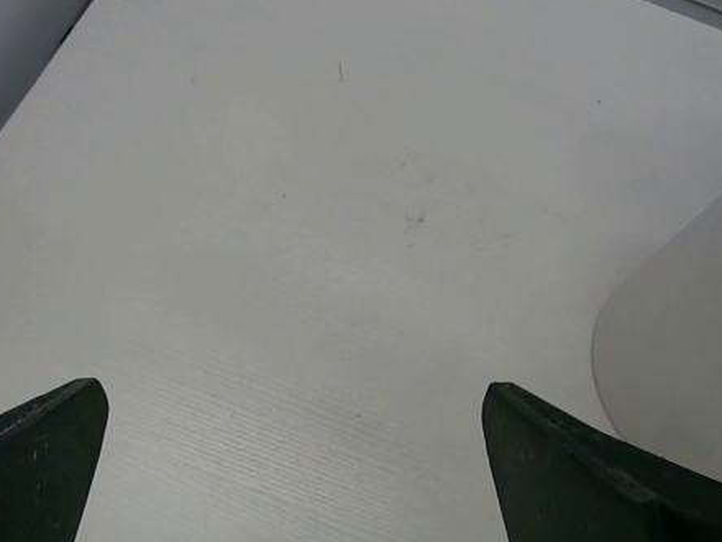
distance from camera to the spot at x=30, y=204? 16.0 in
Tell me the distance from the viewpoint to the spot at x=466, y=64. 20.1 in
Say the depth of the spot at x=714, y=220. 12.9 in
Report the depth value at the spot at x=102, y=140. 17.1 in
Say the depth of the spot at x=173, y=125. 17.6 in
camera to the spot at x=630, y=79 distance pls 20.9 in
distance camera the spot at x=558, y=528 4.1 in
